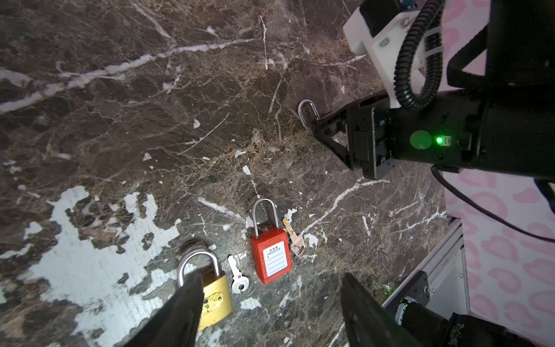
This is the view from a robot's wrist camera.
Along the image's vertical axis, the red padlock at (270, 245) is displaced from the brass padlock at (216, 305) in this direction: up.
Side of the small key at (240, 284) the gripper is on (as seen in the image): right
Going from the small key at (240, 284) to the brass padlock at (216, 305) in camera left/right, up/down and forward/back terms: 1 in to the left, 0 in down and 1 in back.
